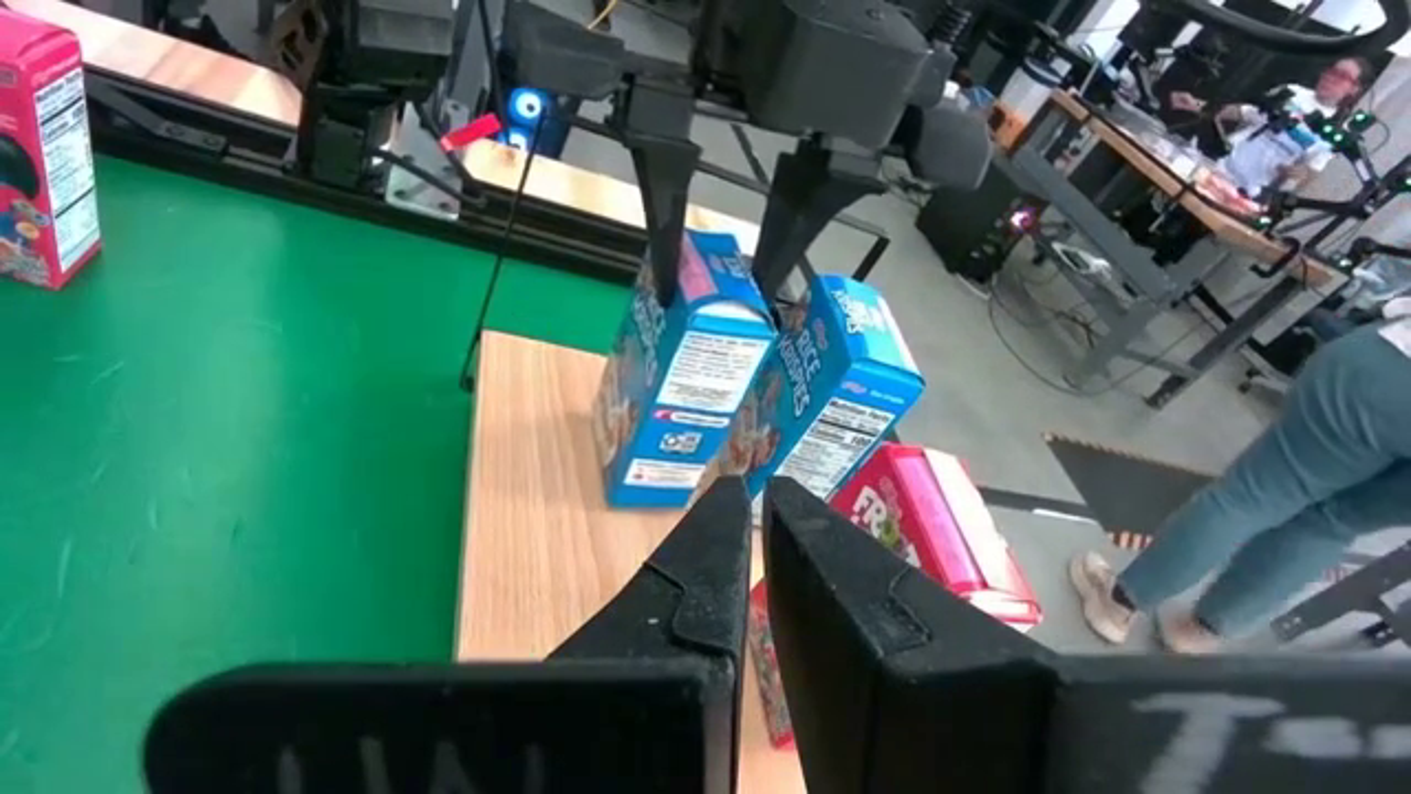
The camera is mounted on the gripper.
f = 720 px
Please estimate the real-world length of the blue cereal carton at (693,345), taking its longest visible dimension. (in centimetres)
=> approximately 13.7 cm
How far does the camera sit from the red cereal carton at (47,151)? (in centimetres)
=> approximately 32.1 cm
